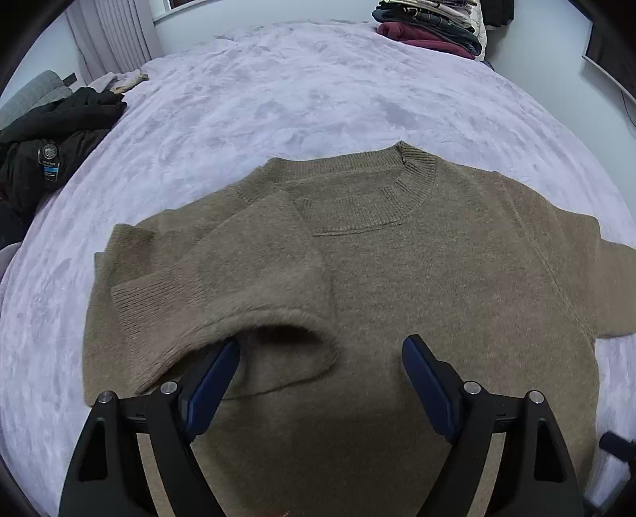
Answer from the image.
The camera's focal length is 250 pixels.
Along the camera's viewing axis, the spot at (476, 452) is 1.7 inches out.
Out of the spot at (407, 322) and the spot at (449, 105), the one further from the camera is the spot at (449, 105).
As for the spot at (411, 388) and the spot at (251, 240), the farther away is the spot at (251, 240).
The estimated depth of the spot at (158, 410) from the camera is 2.4 inches.
